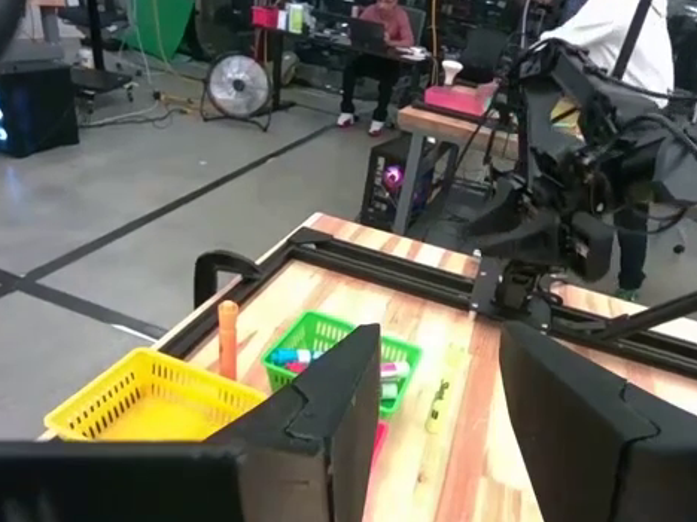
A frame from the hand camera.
**Distance between pixel column 134, row 272 and the floor fan @ column 236, row 87 please
Measure in metres. Digits only.**
2.31

**distance from camera to the floor fan @ column 236, row 87, in metres? Digits only.**
4.00

**Which is further into the scene, pixel column 358, row 92 or pixel column 240, row 67?**
pixel column 358, row 92

**how far between pixel column 231, row 225 and pixel column 172, row 124
Measure in metres. Digits only.**
1.81

**Guess how far pixel column 606, row 131 is from the lens. Measure in metres. Digits only.**
0.47

**Estimate the camera's range to pixel column 231, row 225. Measure in metres. Digits only.**
2.70

**How far does the camera sit from pixel column 134, row 272, in metres? Digits only.**
2.21

**Need to know the nearer one: pixel column 172, row 124 or pixel column 676, row 179.**
pixel column 676, row 179

